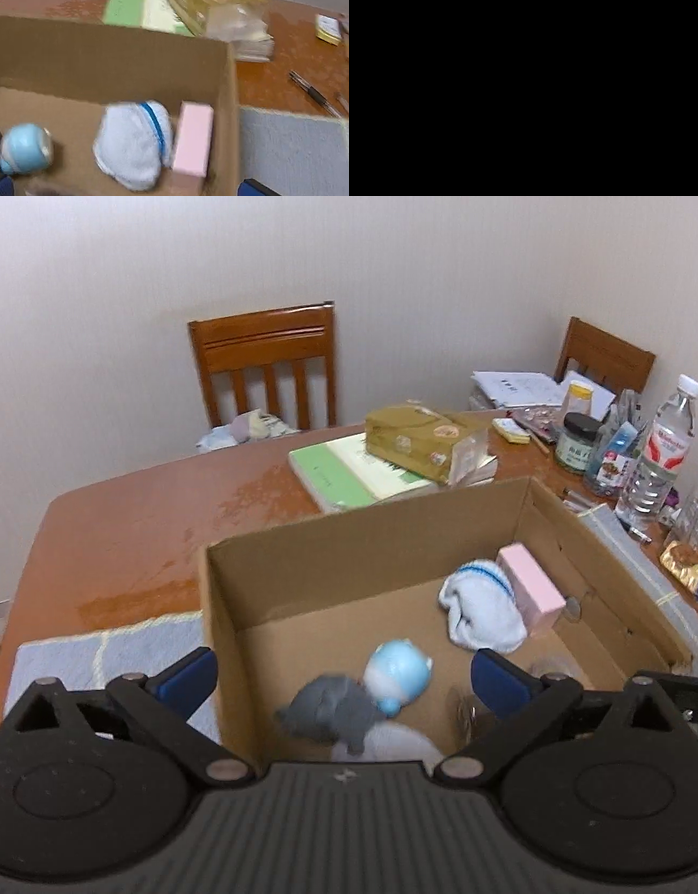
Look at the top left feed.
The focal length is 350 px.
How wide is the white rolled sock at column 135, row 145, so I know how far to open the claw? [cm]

About 7 centimeters.

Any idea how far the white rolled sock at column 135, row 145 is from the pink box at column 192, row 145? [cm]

About 5 centimeters.

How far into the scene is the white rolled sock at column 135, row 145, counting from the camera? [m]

About 0.30 meters.

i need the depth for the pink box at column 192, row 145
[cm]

About 30 centimeters.

